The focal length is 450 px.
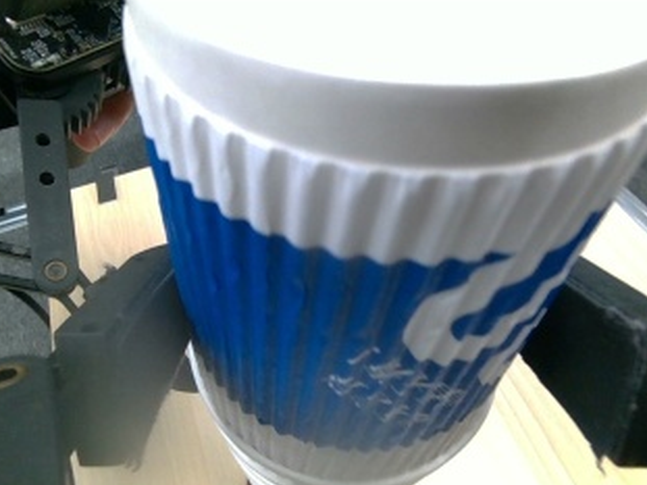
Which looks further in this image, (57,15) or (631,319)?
(57,15)

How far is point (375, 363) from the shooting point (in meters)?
0.061

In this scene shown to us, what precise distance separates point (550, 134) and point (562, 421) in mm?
411

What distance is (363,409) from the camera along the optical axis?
6.8 centimetres

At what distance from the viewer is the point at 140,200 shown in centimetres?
51.2

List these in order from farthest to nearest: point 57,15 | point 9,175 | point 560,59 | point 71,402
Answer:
point 9,175 → point 57,15 → point 71,402 → point 560,59

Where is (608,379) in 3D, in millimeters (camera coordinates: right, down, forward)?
(47, 23, 75)

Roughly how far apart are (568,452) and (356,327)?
15.53 inches

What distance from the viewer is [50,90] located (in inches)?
4.59

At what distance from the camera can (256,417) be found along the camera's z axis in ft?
0.244

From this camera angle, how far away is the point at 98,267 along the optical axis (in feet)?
1.515

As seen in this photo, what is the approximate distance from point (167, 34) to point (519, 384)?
423 millimetres

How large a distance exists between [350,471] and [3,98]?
12.7cm

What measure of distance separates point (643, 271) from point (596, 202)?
0.505 meters

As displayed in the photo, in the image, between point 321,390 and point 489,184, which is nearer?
point 489,184

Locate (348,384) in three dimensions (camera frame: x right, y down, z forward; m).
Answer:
(0.003, 0.020, 0.064)

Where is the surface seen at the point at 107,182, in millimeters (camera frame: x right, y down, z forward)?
(-257, -72, 527)

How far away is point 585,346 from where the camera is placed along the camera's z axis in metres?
0.079

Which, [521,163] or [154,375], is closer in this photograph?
[521,163]

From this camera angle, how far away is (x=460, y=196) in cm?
4.3

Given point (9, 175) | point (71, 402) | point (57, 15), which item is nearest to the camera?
point (71, 402)

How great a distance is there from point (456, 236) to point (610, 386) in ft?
0.164

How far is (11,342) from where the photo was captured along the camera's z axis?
111.0 cm
